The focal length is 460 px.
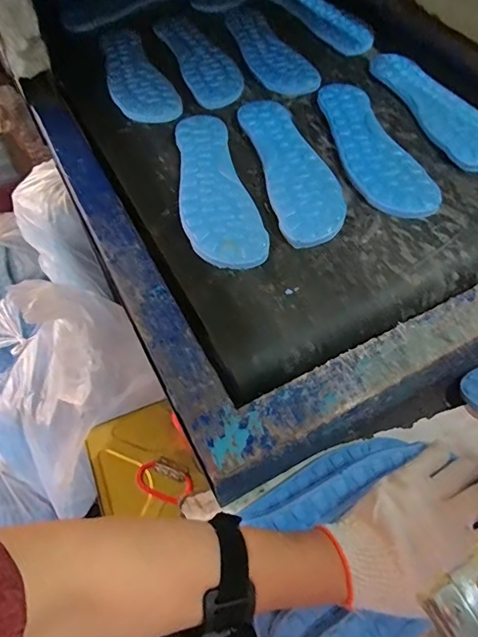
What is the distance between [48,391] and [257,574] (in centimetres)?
59.5

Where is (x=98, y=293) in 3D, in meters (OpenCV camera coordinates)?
(-0.316, -0.057, 1.026)

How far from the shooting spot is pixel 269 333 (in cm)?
42.5

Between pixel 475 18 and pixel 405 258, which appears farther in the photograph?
pixel 475 18

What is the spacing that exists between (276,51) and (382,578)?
66.8 centimetres

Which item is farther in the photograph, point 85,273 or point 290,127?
point 85,273

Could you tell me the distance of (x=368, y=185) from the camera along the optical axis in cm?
50.5

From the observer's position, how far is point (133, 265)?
0.452 meters

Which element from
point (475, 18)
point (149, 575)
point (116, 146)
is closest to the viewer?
point (149, 575)

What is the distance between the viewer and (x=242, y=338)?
42.4 cm

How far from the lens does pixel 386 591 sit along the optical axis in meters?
0.340

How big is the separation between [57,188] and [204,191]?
0.529 meters

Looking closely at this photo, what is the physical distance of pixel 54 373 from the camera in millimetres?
802

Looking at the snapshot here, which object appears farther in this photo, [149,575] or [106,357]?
[106,357]

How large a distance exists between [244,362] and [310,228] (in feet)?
0.527

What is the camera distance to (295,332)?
423 millimetres

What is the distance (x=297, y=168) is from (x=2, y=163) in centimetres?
103.4

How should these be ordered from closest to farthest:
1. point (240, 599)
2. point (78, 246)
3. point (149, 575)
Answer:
point (149, 575), point (240, 599), point (78, 246)

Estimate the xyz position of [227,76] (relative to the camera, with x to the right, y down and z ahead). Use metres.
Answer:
(-0.016, -0.337, 0.637)

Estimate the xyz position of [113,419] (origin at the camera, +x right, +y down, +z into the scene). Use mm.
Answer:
(-212, 171, 771)

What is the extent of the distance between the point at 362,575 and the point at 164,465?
445 mm

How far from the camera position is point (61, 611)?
0.251 m

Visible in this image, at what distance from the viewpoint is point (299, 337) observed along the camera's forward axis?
16.63 inches
